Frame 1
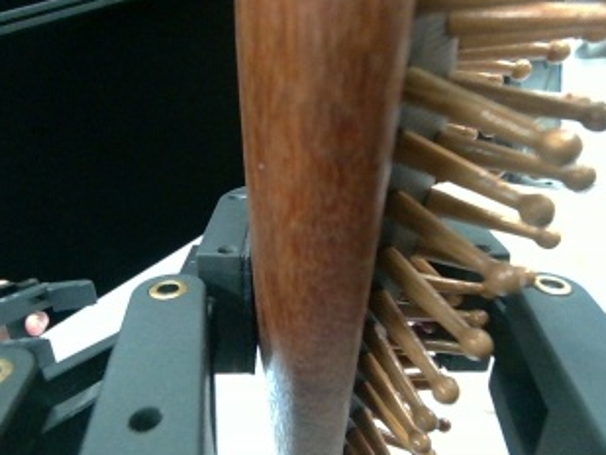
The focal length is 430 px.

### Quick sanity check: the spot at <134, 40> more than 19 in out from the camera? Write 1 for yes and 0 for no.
1

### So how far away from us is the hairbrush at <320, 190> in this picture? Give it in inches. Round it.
Estimated at 2 in.

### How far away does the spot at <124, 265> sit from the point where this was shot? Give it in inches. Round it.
50 in, roughly.

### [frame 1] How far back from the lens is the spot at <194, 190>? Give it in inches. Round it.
Its depth is about 52 in.

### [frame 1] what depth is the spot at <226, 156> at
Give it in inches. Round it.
Looks like 53 in.

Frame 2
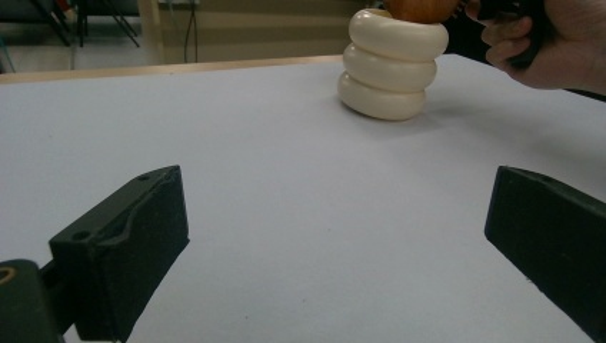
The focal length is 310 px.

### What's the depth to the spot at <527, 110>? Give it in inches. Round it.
17 in from the camera.

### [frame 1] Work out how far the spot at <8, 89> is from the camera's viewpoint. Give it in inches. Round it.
Maybe 38 in.

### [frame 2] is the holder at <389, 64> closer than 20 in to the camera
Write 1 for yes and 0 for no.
1

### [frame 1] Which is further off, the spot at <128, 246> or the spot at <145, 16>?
The spot at <128, 246>, I'd say.

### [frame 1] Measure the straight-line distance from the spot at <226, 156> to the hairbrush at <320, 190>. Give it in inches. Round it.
Approximately 52 in.

